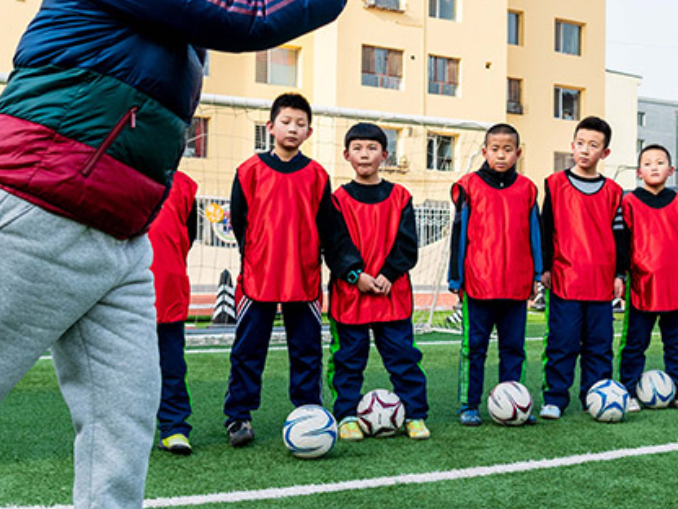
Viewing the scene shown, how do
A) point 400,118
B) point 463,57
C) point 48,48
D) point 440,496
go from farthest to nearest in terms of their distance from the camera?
point 463,57 → point 400,118 → point 440,496 → point 48,48

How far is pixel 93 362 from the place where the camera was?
98.8 inches

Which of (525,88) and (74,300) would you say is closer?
(74,300)

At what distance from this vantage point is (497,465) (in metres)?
4.47

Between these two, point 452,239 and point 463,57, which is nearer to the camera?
point 452,239

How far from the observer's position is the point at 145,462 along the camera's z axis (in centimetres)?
259

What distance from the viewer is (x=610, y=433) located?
5340mm

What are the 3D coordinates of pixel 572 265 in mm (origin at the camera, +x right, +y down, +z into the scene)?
(1578, 69, 5995)

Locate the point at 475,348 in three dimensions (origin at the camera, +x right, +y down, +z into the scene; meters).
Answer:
(0.89, 0.61, 5.85)

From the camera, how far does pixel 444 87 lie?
93.5 ft

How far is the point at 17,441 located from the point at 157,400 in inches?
104

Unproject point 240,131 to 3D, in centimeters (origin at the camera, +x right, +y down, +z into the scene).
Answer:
(-194, -246, 1793)

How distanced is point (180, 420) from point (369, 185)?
192 cm

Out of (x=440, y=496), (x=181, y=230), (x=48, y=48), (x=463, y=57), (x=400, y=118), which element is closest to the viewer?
(x=48, y=48)

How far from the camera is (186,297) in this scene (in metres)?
5.40

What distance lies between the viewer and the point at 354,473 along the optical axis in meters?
4.31

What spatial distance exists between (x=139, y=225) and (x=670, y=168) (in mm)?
4780

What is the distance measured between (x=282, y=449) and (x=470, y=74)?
25.2m

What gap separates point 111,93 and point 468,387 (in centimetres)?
396

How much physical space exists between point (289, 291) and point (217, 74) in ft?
67.8

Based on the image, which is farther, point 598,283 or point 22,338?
point 598,283

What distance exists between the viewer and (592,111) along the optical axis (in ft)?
105

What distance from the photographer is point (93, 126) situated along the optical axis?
2302 mm
